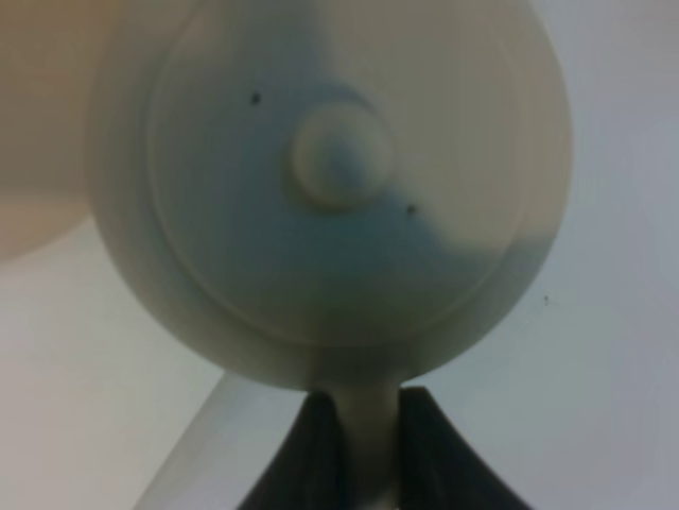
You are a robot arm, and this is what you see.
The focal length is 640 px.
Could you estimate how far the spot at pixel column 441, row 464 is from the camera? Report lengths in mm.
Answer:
88
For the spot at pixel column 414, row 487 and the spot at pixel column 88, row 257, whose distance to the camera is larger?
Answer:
spot at pixel column 88, row 257
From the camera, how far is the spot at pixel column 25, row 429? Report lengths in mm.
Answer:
298
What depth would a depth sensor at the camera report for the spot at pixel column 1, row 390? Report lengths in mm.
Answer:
278
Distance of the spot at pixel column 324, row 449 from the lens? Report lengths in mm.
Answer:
94
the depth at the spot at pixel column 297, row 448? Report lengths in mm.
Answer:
95
